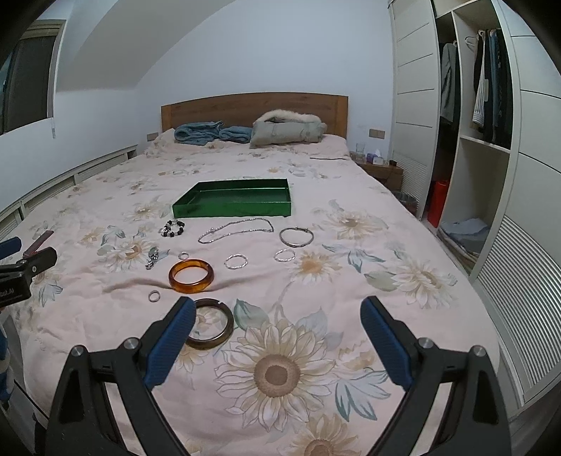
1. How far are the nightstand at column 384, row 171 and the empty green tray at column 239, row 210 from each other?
151.2 centimeters.
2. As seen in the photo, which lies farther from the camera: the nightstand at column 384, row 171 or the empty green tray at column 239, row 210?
The nightstand.
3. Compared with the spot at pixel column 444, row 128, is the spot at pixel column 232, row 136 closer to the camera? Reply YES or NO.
NO.
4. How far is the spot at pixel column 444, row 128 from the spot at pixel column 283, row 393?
166.3 centimeters.
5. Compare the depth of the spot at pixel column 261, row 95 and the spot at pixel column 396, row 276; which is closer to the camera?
The spot at pixel column 396, row 276.
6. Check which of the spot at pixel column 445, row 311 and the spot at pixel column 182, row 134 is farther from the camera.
The spot at pixel column 182, row 134.
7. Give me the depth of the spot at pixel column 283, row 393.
17.2 centimeters.
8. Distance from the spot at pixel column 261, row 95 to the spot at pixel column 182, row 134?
78.1 centimeters.
